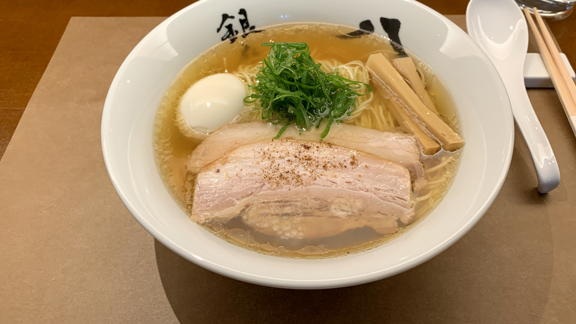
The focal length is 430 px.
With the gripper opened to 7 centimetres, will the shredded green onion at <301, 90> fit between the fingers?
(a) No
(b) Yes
(b) Yes

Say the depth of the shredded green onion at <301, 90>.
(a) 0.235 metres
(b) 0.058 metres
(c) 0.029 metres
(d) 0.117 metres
(a) 0.235 metres

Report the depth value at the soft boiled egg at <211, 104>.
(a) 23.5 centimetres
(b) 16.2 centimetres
(a) 23.5 centimetres

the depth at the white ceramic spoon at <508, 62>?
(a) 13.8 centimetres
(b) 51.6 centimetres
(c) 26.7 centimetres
(c) 26.7 centimetres

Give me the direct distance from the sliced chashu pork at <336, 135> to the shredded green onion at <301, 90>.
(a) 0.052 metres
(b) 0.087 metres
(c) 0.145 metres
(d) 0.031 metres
(d) 0.031 metres

